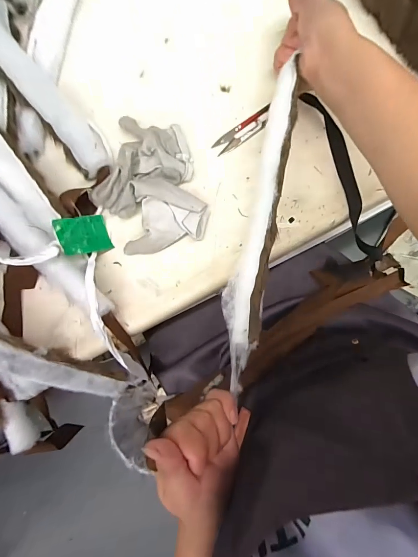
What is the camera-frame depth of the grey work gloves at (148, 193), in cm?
36.0
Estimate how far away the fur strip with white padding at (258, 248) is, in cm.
30.3
